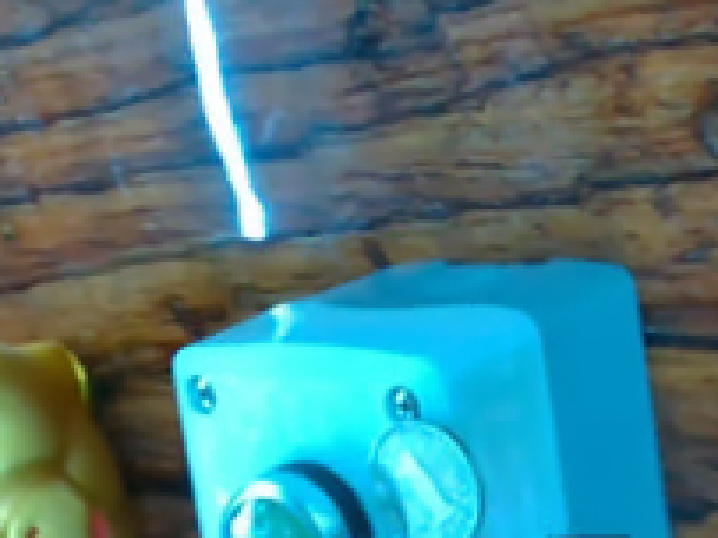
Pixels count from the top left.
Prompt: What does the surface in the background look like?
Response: Brown wood with dark grain lines

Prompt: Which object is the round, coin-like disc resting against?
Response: The disc is against the front of the blue box.

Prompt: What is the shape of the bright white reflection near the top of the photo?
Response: It is a long, narrow, slightly curved streak.

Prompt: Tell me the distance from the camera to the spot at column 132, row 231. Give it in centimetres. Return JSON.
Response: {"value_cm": 44.3}

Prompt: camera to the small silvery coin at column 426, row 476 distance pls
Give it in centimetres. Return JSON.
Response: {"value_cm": 29.4}

